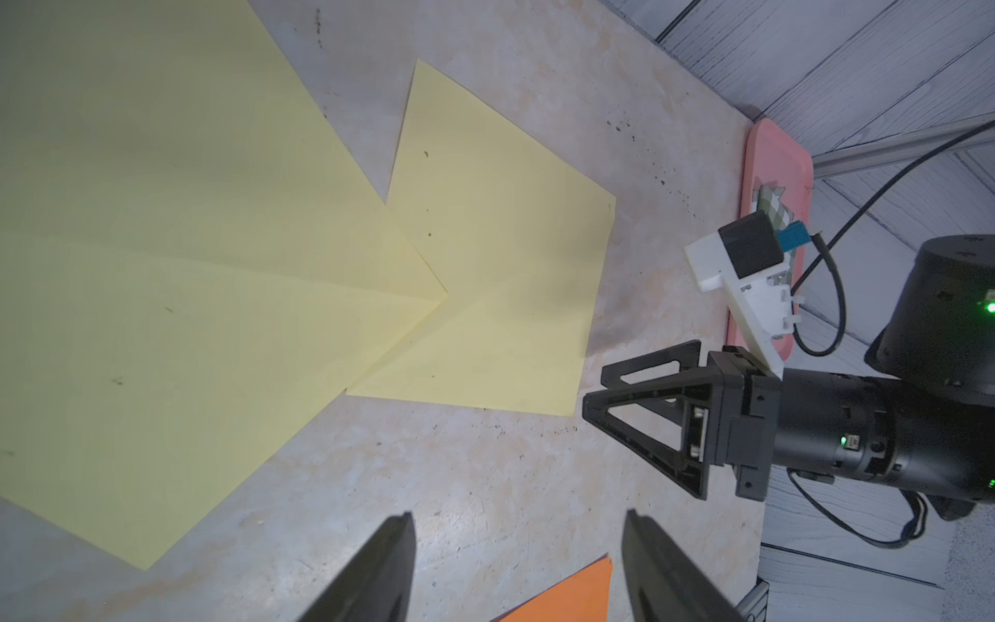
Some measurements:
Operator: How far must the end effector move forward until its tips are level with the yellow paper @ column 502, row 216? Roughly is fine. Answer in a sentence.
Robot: Counting only the direction the gripper points, the yellow paper @ column 502, row 216 is ahead of the jaw tips by 19 centimeters.
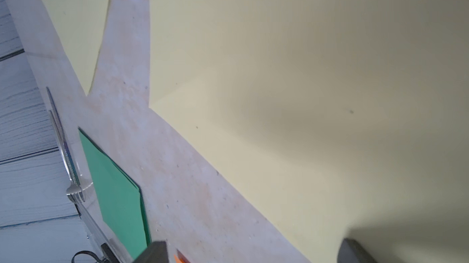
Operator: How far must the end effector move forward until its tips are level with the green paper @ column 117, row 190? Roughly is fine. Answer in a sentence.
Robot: Counting only the direction the gripper points, the green paper @ column 117, row 190 is ahead of the jaw tips by 16 centimeters.
